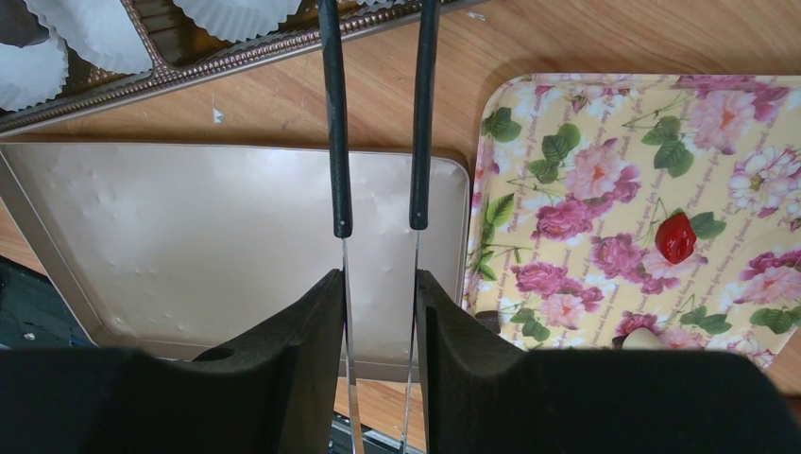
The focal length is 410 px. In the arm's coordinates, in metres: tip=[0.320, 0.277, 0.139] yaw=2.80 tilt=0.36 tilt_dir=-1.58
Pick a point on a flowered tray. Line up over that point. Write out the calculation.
Flowered tray: at (613, 150)
Where the gripper would land: (410, 163)
Offset right in the image ≈ 0.114 m
Offset up in the image ≈ 0.015 m
Image right, in the arm's axes = (cos(yaw), sin(yaw)) = (cos(2.80), sin(2.80)) = (-0.942, 0.335)
Image up, in the arm's axes = (-sin(yaw), cos(yaw)) = (-0.335, -0.942)
Move = offset right × image right + offset up × image up = 0.114 × (-0.942, 0.335) + 0.015 × (-0.335, -0.942) = (-0.112, 0.024) m
Goal = tip + move = (0.320, 0.277) + (-0.112, 0.024) = (0.208, 0.301) m
Distance to move = √((-0.112)² + 0.024²) = 0.115 m
Lined up before moving (within 0.02 m)? 0.115 ≥ 0.02, so no
